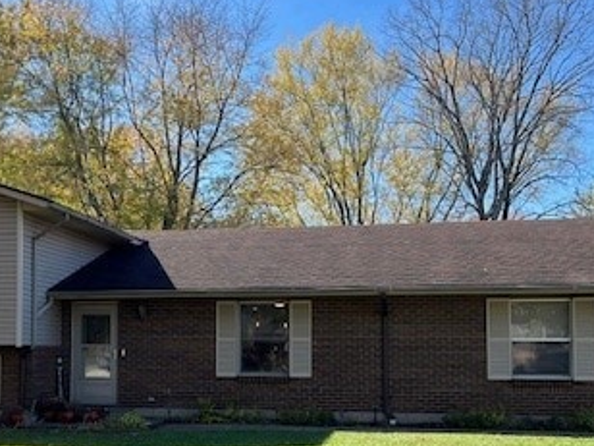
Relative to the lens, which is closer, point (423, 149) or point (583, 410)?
point (583, 410)

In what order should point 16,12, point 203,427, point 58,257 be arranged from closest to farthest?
point 203,427, point 58,257, point 16,12

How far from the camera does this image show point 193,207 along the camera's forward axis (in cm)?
3317

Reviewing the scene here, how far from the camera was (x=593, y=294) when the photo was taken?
627 inches

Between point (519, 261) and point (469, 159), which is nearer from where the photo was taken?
point (519, 261)

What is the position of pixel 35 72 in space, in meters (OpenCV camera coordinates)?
(-9.05, -5.20, 30.95)

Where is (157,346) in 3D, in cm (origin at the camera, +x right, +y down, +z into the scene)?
(-268, 236, 1688)

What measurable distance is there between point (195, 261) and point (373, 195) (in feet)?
56.7

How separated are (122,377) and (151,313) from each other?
1.36 meters

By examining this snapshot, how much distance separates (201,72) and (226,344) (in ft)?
58.2

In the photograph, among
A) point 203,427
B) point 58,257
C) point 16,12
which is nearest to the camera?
point 203,427

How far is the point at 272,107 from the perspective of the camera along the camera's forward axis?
33358 millimetres

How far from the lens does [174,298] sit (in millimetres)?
16801

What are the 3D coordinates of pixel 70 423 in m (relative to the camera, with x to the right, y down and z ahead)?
(-3.95, 3.49, 15.10)

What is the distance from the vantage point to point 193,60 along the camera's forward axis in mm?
32662

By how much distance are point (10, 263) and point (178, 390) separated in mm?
3919

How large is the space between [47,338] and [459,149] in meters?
21.5

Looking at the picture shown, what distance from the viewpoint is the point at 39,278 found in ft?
53.3

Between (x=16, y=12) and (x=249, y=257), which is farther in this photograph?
(x=16, y=12)

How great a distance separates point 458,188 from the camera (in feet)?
114

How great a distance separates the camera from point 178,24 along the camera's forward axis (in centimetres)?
3233

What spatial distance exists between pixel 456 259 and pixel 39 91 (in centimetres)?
1878

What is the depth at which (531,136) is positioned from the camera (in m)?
34.3
